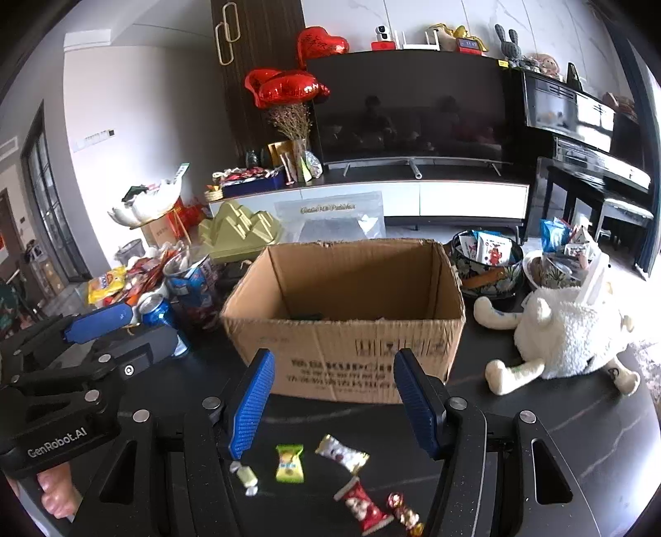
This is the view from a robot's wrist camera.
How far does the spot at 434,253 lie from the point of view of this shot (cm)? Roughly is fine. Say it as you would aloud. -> Thirty centimetres.
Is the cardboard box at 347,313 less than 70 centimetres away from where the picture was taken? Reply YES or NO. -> YES.
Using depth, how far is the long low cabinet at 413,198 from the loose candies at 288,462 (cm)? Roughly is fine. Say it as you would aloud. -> One hundred twenty-eight centimetres.
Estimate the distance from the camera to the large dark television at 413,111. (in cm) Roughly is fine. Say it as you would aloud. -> One hundred nineteen centimetres.
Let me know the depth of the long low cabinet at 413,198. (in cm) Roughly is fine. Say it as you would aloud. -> One hundred twenty-four centimetres.
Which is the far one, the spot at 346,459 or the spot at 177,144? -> The spot at 177,144.
